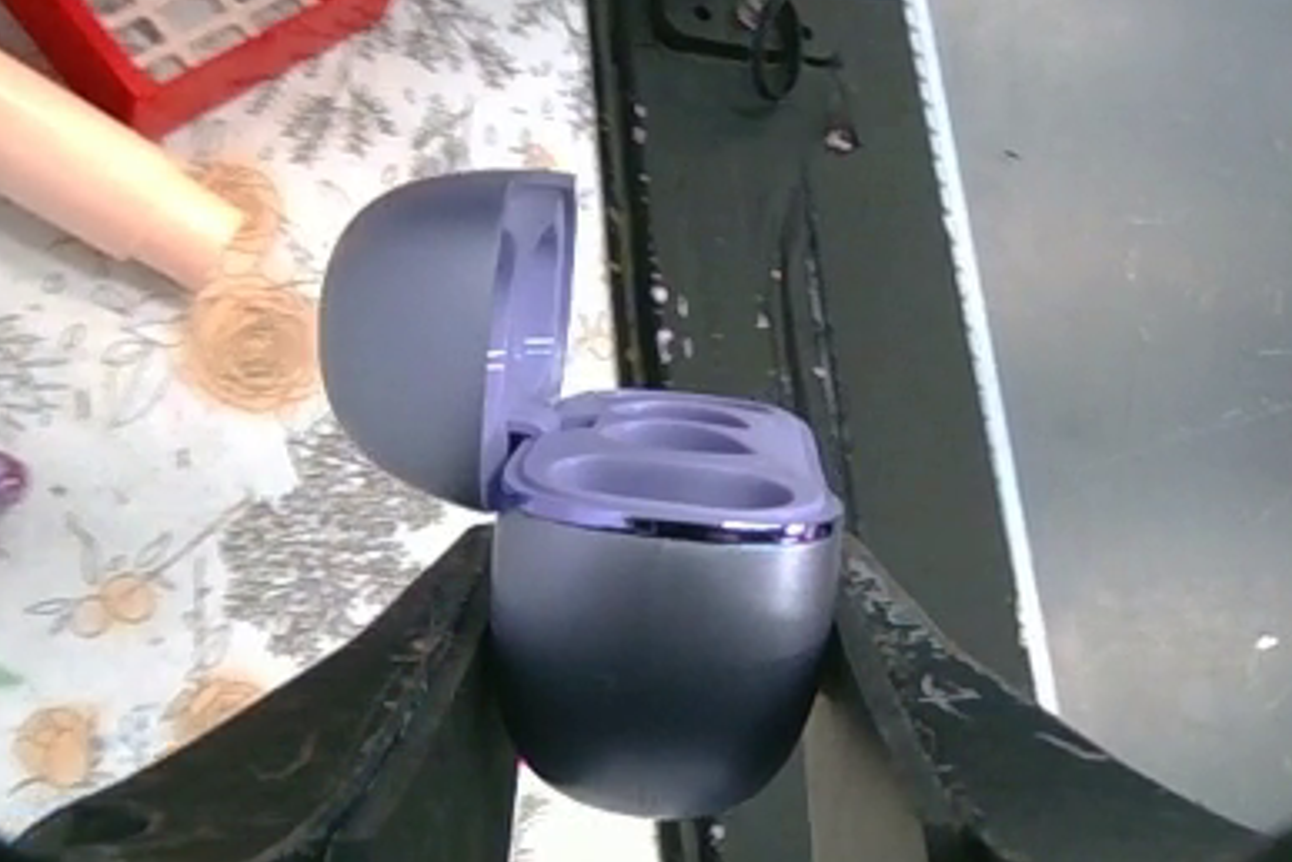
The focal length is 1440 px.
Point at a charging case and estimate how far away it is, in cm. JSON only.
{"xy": [659, 499], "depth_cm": 11.1}
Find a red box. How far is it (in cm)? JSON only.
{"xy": [168, 25], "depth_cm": 41.6}
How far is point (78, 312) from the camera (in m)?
0.379
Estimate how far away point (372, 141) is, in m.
0.434
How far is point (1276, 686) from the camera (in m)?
0.511
